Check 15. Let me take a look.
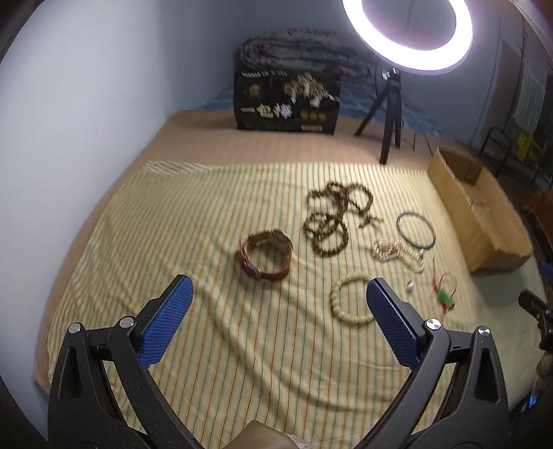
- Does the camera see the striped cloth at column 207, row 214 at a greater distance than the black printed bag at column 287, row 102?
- nope
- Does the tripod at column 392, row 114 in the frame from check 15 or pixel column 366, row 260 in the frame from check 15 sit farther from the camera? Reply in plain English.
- Farther: the tripod at column 392, row 114 in the frame from check 15
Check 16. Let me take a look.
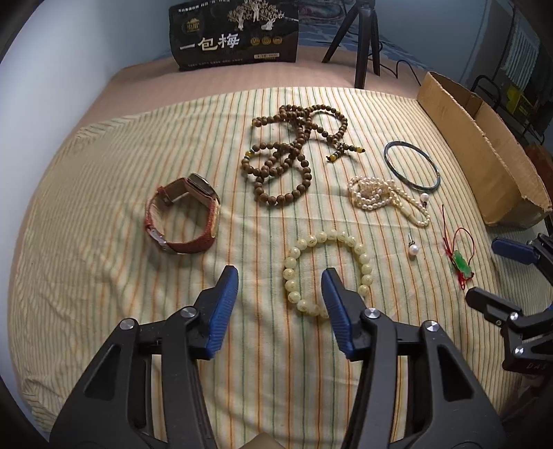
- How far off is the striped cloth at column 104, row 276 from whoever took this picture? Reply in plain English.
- That's 12.5 cm.
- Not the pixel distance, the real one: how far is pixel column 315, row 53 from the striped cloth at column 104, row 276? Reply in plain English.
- Roughly 53.1 cm.
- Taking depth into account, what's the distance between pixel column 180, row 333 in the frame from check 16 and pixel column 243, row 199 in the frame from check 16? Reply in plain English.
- The distance is about 11.5 cm.
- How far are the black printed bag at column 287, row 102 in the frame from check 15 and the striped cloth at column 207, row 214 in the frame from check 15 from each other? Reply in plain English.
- Just about 30.9 cm.
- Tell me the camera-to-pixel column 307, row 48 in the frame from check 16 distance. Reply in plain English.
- 38.6 cm, roughly.
